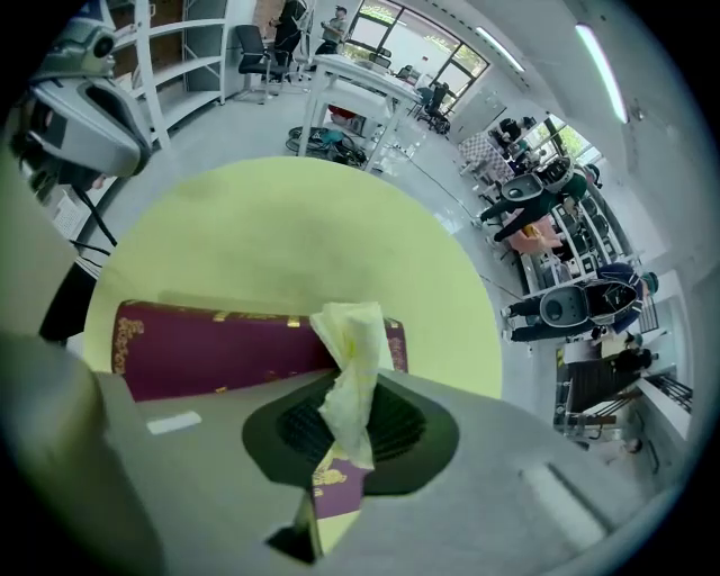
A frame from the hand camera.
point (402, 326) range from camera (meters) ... 0.149
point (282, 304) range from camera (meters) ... 0.154
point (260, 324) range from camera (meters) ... 0.102
